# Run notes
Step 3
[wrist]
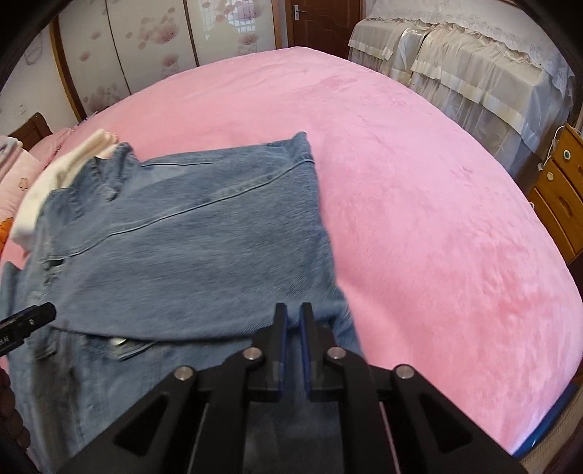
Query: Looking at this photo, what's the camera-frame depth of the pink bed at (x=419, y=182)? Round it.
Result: Roughly 21cm
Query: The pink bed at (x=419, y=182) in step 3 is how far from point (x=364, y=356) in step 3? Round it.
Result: Roughly 19cm
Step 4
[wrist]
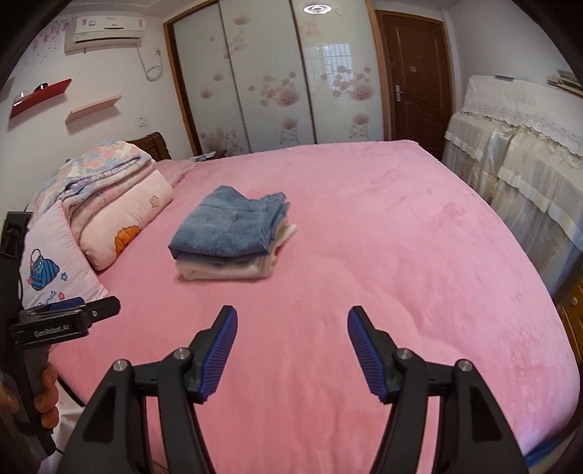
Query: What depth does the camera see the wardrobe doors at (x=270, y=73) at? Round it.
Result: Roughly 163cm
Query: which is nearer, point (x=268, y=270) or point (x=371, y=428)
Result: Point (x=371, y=428)
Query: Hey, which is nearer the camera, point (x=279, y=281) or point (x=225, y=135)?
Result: Point (x=279, y=281)
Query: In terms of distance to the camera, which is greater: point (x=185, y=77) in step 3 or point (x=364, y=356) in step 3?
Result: Point (x=185, y=77) in step 3
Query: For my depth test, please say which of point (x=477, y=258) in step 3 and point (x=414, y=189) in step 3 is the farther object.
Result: Point (x=414, y=189) in step 3
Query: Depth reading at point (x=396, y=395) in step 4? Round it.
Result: Roughly 6cm
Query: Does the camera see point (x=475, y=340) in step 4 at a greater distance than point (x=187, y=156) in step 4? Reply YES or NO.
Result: NO
